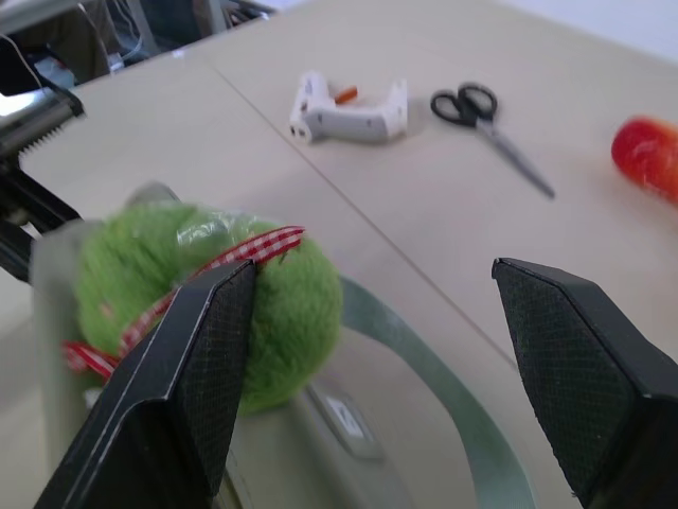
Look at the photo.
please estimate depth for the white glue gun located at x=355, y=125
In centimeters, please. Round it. 43 cm.
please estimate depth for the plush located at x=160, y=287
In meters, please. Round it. 0.11 m.
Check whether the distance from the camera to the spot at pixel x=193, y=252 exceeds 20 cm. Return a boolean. False
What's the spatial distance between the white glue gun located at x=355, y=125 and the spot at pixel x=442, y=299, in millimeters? 214 mm.
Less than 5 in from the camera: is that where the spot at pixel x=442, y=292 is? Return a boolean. False
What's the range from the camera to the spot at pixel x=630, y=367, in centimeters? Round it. 6 cm.
